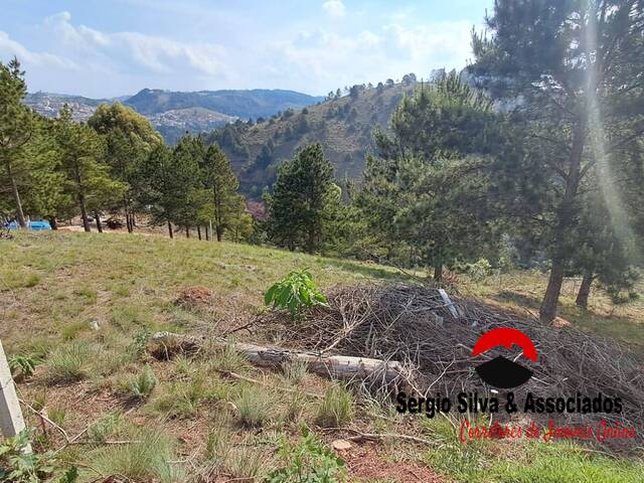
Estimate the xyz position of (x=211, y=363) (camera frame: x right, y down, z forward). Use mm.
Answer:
(-1260, 1398, 3979)

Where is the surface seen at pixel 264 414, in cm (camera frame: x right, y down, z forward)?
(-51, 151, 304)

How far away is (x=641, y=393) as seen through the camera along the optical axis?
396 cm

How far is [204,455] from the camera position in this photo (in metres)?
2.57

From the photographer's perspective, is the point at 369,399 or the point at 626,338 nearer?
the point at 369,399

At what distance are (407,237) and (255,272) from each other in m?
4.46

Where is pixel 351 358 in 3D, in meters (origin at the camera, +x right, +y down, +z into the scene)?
(0.34, 1.36, 4.04)

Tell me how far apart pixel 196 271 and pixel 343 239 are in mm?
14631

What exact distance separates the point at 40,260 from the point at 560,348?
34.4ft

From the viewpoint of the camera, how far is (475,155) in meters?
9.46

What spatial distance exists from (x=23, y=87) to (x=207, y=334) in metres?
13.6

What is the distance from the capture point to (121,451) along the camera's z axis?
8.02 feet

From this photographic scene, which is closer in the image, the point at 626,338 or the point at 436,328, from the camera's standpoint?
the point at 436,328

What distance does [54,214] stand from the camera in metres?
17.4

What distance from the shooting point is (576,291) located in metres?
19.2

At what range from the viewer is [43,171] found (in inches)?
558

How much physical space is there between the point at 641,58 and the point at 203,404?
9811 millimetres

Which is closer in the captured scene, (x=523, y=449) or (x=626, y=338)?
(x=523, y=449)

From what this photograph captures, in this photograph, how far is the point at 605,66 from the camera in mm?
7410

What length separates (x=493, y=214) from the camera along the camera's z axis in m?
8.53

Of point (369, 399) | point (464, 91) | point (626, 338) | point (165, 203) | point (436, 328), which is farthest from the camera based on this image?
point (165, 203)

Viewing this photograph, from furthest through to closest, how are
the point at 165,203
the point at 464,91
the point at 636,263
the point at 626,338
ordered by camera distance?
the point at 165,203
the point at 464,91
the point at 626,338
the point at 636,263

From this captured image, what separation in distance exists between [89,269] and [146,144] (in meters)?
28.1
